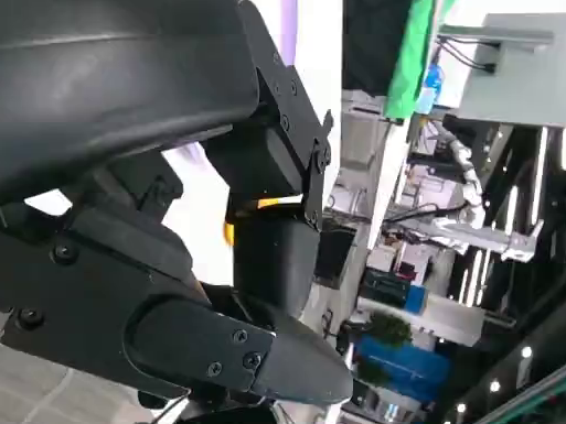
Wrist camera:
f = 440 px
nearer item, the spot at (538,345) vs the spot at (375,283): spot at (538,345)
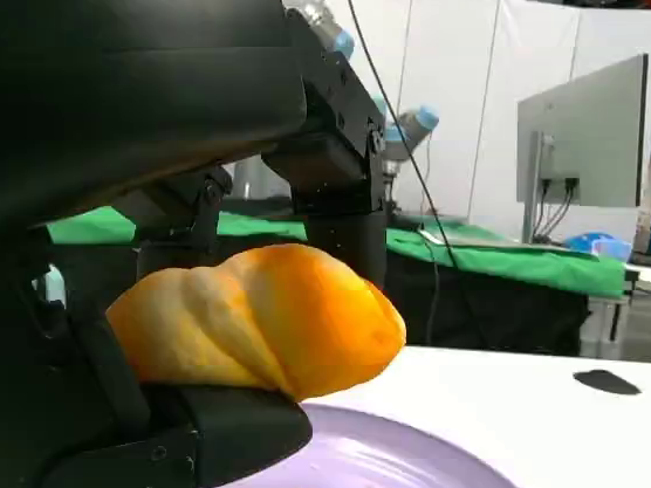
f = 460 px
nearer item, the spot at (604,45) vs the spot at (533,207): spot at (533,207)
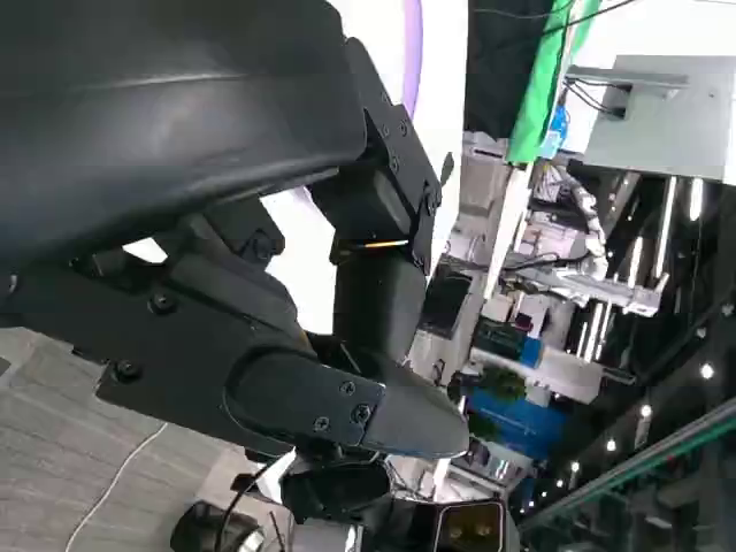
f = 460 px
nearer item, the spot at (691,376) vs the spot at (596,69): spot at (596,69)
